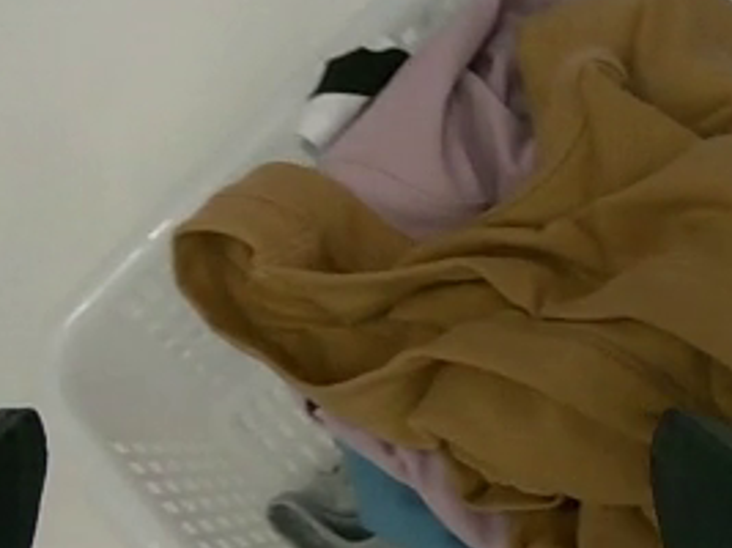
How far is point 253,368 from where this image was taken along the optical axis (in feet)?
1.577

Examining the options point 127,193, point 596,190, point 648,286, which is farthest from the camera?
point 127,193

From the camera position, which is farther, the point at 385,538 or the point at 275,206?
the point at 385,538

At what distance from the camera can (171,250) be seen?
1.263 ft

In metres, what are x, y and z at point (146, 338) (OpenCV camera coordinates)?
(-0.087, 0.026, 0.426)

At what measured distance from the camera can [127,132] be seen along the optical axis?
55.1 cm

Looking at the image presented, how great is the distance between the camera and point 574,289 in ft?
1.090

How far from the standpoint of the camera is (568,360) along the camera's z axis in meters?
0.306

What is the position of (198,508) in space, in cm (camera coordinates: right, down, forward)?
(-6.3, 8.9, 40.4)

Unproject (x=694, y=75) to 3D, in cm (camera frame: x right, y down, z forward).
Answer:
(10.3, -6.2, 33.7)

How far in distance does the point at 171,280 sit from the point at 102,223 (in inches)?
5.19

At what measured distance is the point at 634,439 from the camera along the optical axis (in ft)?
1.015

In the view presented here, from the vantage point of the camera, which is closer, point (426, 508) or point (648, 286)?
point (648, 286)

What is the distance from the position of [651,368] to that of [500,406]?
0.045 metres

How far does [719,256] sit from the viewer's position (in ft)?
0.985

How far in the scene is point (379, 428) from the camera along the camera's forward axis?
35.4cm

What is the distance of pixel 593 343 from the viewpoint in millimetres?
306

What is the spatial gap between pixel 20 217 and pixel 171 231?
167mm

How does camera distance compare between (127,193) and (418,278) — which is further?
(127,193)

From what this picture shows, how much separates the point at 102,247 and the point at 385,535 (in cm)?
22.0

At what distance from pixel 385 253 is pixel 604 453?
4.13 inches

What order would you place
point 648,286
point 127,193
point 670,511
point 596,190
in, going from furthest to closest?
point 127,193 > point 596,190 > point 648,286 > point 670,511

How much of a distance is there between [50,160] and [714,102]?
34.8cm
